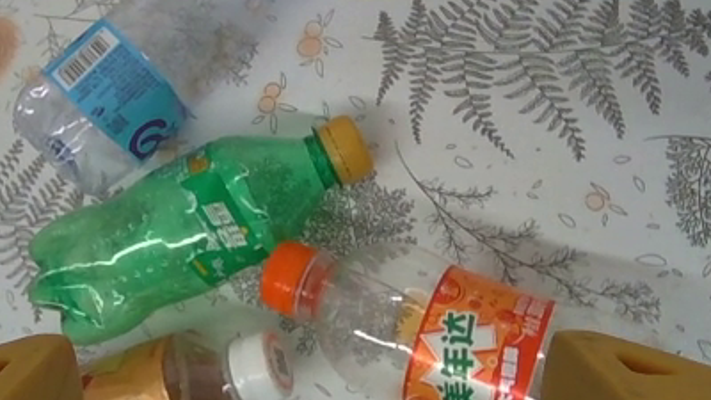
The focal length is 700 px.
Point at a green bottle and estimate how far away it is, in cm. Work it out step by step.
Position in the image: (208, 214)
Endpoints: (36, 303), (362, 140)
Span in the image = sqrt((362 - 36)^2 + (303 - 140)^2) = 364 px
Physical span: about 15.9 cm
Depth = focal length * physical span / span in the image = 700 * 15.9 / 364 = 30.6 cm
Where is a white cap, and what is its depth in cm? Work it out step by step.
Position in the image: (256, 356)
Endpoints: (230, 378), (289, 363)
Span in the image = sqrt((289 - 230)^2 + (378 - 363)^2) = 61 px
Physical span: about 2.6 cm
Depth = focal length * physical span / span in the image = 700 * 2.6 / 61 = 29.8 cm
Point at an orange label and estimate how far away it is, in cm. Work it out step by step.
Position in the image: (477, 342)
Endpoints: (418, 332), (532, 375)
Span in the image = sqrt((532 - 418)^2 + (375 - 332)^2) = 122 px
Physical span: about 4.1 cm
Depth = focal length * physical span / span in the image = 700 * 4.1 / 122 = 23.5 cm
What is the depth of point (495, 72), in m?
0.329
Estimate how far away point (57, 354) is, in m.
0.087
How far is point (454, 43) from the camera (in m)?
0.339
